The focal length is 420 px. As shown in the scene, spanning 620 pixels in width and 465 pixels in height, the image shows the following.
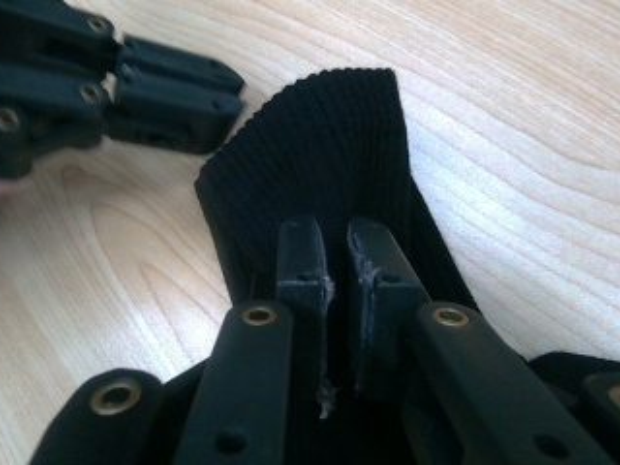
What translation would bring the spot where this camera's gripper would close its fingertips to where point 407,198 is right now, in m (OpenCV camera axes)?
(0.024, -0.016, 0.006)

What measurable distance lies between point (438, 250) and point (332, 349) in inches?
1.98

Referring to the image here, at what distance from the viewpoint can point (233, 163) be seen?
0.12m

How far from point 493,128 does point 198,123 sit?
102 mm

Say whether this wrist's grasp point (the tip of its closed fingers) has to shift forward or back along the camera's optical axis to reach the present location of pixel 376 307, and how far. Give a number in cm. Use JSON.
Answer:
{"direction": "back", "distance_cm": 3.6}

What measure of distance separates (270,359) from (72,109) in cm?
9.1

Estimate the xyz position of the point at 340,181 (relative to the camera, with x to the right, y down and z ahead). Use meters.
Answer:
(0.007, -0.013, 0.108)

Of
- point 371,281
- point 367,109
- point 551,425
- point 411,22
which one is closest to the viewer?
point 551,425

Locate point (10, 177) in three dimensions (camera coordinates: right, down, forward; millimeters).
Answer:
(-83, -15, 112)

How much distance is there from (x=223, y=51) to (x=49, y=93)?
100mm

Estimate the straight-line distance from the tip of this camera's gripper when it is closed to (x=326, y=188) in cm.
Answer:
1.8

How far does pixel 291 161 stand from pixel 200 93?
44 millimetres

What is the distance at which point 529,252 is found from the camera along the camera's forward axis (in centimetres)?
13.5

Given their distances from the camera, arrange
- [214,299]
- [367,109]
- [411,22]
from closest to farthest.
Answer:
[367,109] < [214,299] < [411,22]

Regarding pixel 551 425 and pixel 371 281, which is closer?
pixel 551 425

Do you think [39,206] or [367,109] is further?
[39,206]

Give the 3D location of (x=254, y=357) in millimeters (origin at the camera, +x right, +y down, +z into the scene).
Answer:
(-8, 18, 61)

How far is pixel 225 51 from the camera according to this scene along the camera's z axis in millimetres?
190

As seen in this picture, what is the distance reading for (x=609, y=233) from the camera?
0.13 meters

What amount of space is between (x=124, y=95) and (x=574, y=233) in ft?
0.46

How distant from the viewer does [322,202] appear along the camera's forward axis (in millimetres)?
107

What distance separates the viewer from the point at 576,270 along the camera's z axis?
0.427ft

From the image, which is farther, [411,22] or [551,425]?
[411,22]

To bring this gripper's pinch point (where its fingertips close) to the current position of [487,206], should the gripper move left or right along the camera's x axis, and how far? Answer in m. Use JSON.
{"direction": "right", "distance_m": 0.056}

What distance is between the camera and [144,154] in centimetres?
17.9

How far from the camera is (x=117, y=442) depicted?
0.159ft

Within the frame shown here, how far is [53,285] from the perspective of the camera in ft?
0.54
